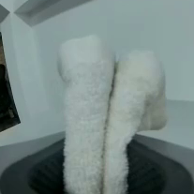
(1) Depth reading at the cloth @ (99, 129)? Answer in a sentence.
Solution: Its depth is about 0.082 meters.
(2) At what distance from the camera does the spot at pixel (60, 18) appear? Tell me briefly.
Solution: Depth: 0.912 meters.
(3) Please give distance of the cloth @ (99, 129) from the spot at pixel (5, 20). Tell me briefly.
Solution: ~1.612 meters
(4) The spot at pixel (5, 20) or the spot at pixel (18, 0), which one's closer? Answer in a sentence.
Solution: The spot at pixel (18, 0) sits closer.
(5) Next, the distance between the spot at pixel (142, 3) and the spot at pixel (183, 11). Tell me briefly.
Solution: About 0.197 meters, straight-line.
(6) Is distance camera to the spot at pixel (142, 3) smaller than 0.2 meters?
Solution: nope
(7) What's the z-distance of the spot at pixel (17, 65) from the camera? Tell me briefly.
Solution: 1.205 meters.
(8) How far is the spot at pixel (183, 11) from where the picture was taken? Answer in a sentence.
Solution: It's roughly 0.464 meters from the lens.
